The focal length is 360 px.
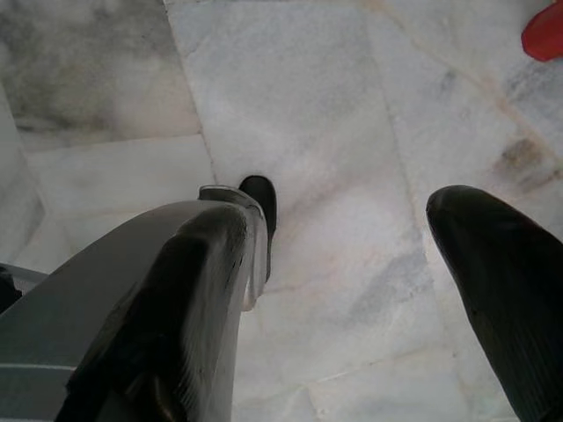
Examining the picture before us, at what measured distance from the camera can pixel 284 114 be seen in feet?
2.06

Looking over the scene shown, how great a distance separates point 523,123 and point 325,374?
58.5cm

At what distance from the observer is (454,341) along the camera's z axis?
677 millimetres

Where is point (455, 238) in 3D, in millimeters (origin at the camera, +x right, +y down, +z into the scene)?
(43, 7, 89)

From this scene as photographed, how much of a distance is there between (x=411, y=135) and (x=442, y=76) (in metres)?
0.12

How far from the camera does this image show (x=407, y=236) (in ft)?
2.14

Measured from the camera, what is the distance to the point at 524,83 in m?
0.62

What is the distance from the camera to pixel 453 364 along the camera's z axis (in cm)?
68.3

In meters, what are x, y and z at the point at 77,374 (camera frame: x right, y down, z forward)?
(-0.042, 0.034, 0.073)

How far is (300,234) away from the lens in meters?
0.65

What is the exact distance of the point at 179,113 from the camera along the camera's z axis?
2.054 ft

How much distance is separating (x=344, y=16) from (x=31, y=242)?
27.20 inches

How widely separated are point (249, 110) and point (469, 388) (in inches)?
26.44

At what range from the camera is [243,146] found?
0.63 metres

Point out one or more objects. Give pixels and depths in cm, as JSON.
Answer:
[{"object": "marble floor", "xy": [308, 132], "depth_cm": 63.1}]
